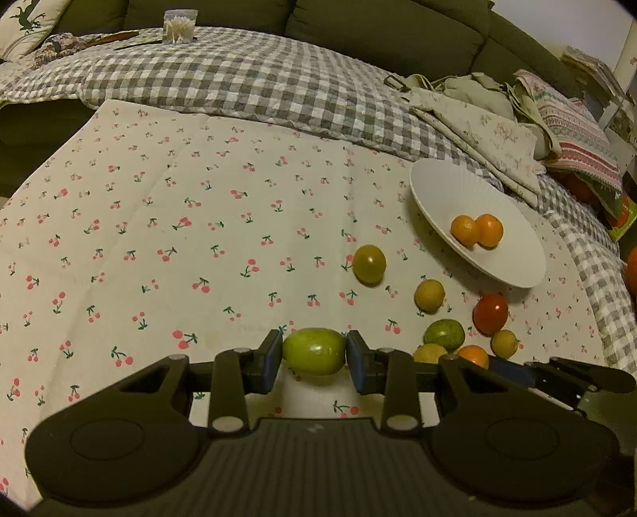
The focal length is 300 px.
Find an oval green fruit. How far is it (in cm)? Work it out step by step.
Position in the image: (310, 350)
Edge pixels: (313, 327), (313, 375)
Size in the image = 375 - 327 = 48 px
Physical size ~ 2.4 cm
Depth = focal length * physical size / size in the image = 300 * 2.4 / 48 = 15.0 cm
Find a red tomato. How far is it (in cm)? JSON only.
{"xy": [489, 311], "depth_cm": 23.7}
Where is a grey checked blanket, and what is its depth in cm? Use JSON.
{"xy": [244, 74], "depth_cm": 35.9}
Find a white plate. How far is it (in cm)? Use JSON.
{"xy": [445, 191], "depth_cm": 35.7}
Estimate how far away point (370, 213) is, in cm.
31.2
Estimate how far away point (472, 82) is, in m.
0.61
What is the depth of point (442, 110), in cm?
48.8
